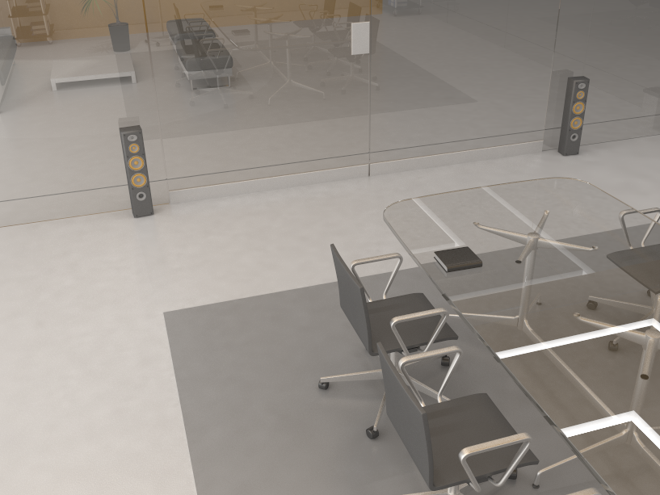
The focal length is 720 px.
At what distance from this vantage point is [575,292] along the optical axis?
3.21 metres

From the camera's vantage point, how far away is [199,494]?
3.17 metres

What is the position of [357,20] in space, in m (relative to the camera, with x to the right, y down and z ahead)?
(0.21, -1.77, 5.54)

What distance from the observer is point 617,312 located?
10.1 feet

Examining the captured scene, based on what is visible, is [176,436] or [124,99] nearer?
[176,436]

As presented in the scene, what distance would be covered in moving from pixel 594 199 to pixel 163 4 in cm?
322

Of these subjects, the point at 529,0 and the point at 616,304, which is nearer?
the point at 616,304

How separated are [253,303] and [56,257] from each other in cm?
158

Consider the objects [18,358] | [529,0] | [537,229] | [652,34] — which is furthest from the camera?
[652,34]

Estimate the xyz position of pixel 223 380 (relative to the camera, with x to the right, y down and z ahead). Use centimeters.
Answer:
(-57, 71, 383)

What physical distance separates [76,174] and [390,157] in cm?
258

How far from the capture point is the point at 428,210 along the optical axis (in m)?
3.96

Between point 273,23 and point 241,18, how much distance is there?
250 mm

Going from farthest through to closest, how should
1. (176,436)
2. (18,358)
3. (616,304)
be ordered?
1. (18,358)
2. (176,436)
3. (616,304)

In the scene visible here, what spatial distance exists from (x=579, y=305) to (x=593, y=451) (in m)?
0.88

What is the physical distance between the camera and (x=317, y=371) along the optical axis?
389cm

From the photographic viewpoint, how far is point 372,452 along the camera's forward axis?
337 centimetres

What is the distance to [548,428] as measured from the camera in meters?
3.49

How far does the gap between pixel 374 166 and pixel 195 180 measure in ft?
5.05

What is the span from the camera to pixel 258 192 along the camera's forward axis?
19.5ft

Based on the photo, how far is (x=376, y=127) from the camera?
6.02 meters

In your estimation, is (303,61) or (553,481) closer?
(553,481)

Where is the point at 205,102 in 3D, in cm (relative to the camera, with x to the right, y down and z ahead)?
(-96, -112, 548)
